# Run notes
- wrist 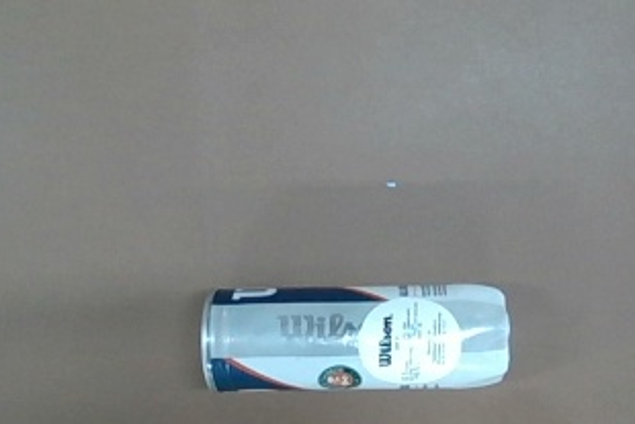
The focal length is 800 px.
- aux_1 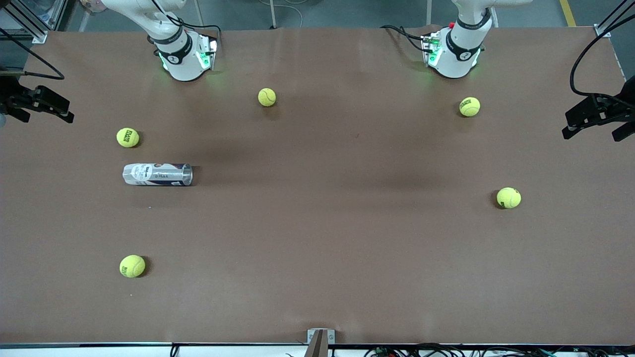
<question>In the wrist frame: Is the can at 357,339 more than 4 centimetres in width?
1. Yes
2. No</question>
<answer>1</answer>
